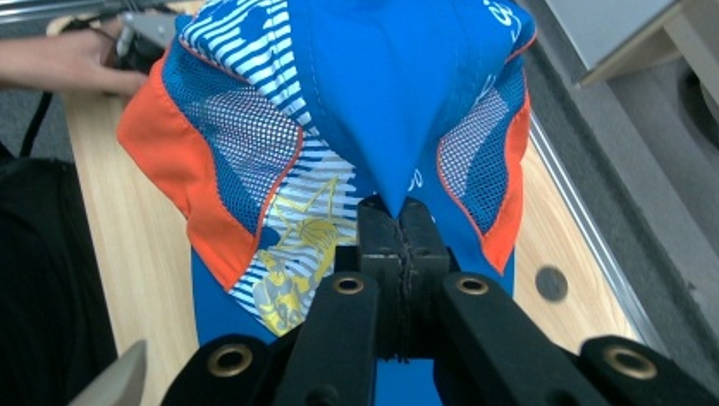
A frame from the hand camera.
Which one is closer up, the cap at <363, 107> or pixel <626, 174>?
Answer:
the cap at <363, 107>
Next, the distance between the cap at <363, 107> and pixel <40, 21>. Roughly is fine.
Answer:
147 cm
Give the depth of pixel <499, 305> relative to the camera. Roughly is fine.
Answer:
7 cm
